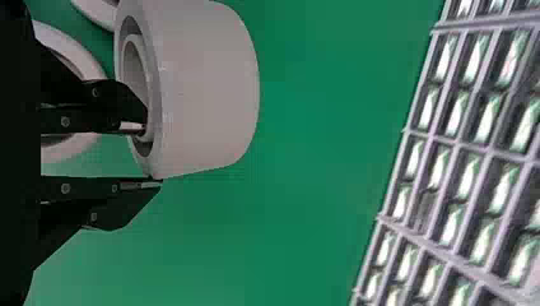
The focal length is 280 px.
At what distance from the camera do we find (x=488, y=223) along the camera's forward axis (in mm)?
365

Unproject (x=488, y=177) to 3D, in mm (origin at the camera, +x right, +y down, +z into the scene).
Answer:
(293, 30, 367)

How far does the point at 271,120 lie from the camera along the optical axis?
34.7 centimetres

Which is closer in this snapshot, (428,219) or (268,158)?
(268,158)

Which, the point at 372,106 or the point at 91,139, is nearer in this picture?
the point at 91,139

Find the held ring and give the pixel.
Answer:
[206,89]

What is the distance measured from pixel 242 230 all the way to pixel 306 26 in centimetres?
27.4

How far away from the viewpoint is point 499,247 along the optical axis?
1.163 ft

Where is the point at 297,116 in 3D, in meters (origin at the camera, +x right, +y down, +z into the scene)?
(0.034, -0.051, 0.365)

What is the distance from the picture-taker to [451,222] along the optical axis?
0.41m

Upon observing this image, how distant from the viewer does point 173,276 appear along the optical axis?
1.111ft

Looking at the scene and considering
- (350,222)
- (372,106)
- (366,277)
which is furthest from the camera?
(366,277)

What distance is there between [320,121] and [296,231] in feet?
0.56

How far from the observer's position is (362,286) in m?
0.53

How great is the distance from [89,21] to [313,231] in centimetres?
38.8

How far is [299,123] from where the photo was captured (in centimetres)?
37.0

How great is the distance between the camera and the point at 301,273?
45.7cm

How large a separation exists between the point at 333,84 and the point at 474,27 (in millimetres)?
222
